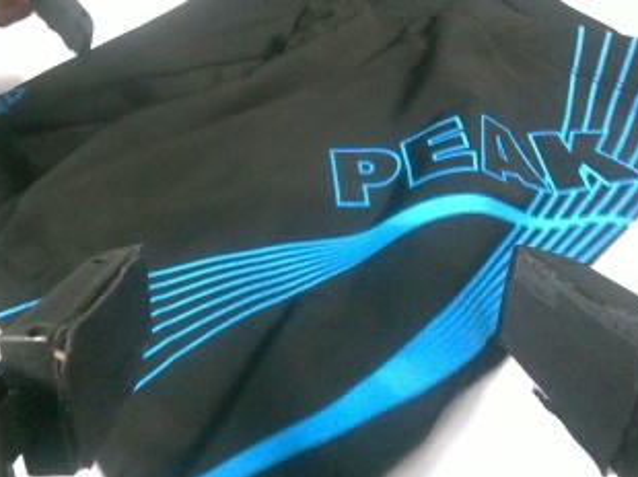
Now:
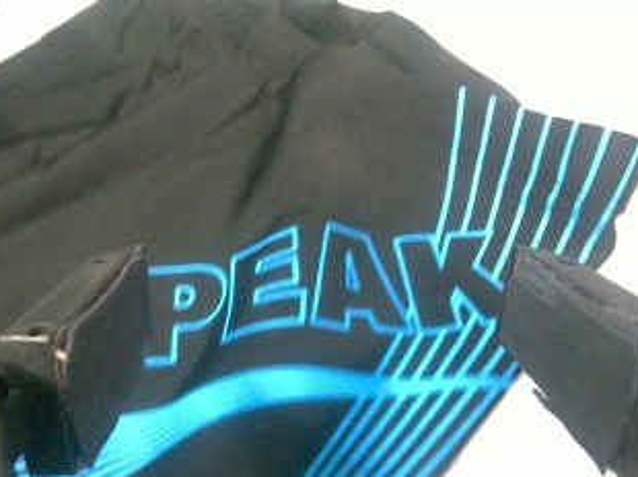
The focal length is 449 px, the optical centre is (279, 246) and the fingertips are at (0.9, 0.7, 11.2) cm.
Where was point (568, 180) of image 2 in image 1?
out of view
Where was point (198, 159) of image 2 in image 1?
[360, 78]
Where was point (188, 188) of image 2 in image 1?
[354, 97]
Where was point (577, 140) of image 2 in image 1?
out of view
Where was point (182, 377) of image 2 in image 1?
[377, 213]
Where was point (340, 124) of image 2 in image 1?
[478, 53]
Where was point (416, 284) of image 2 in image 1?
[549, 162]
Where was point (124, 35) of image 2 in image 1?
out of view
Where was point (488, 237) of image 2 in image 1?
[605, 134]
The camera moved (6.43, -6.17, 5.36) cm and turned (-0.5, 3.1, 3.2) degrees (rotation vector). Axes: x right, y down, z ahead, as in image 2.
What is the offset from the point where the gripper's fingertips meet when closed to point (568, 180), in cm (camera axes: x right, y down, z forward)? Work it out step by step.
Match in image 1: out of view, so can't triangulate
Depth ~ 16.6 cm
Right of the camera = (x - centre x) * depth / focal length = (568 - 279) * 16.6 / 449 = 10.7 cm
Down from the camera = (y - centre y) * depth / focal length = (180 - 246) * 16.6 / 449 = -2.4 cm
From the fingertips = (right, down, depth) - fingertips = (10.7, -2.4, 16.6) - (0.9, 0.7, 11.2) = (9.8, -3.1, 5.4) cm
If I closed now, would that point be between the fingertips? no
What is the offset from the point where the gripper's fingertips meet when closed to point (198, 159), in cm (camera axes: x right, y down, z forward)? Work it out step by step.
Match in image 1: (360, 78)
Lens distortion: small
Corrected for the turn = (360, 78) rotated by (0.5, -3.1, -3.2) degrees = (326, 71)
Shift in x = 326 - 198 = 128 px
Pixels from centre = 326 - 279 = 47 px
Depth = (focal length * move right - pixels from centre * move ahead) / shift = (449 * 6.43 - 47 * 5.36) / 128 = (2887.07 - 251.92) / 128 = 2635.15 / 128 = 20.6 cm
Right of the camera = (x - centre x) * depth / focal length = (198 - 279) * 20.6 / 449 = -3.7 cm
Down from the camera = (y - centre y) * depth / focal length = (159 - 246) * 20.6 / 449 = -4.0 cm
From the fingertips = (right, down, depth) - fingertips = (-3.7, -4.0, 20.6) - (0.9, 0.7, 11.2) = (-4.6, -4.7, 9.4) cm
If I closed now, would that point be between the fingertips? no
